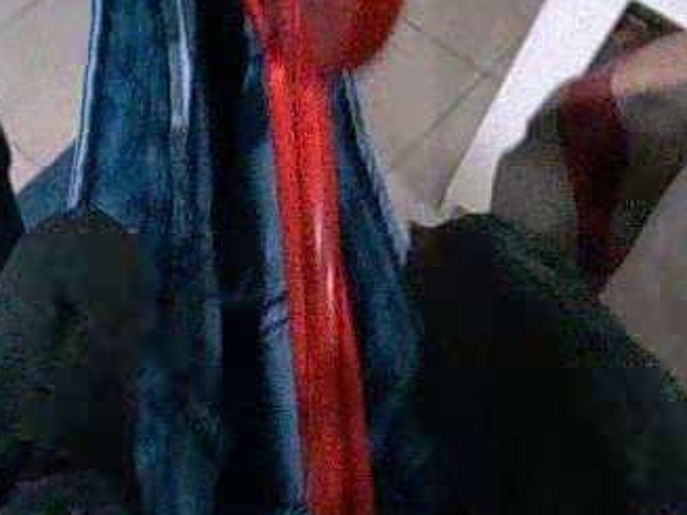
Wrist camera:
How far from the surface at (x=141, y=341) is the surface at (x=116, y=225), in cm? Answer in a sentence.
Between the surface at (x=116, y=225) and the surface at (x=141, y=341), the distance is 1.7 centimeters.

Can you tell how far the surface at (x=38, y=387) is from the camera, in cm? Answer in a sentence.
The estimated depth of the surface at (x=38, y=387) from the camera is 6.5 centimeters.

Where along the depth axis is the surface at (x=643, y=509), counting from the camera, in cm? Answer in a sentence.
The surface at (x=643, y=509) appears at a camera distance of 6.5 centimeters.

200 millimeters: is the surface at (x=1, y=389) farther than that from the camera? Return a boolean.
False

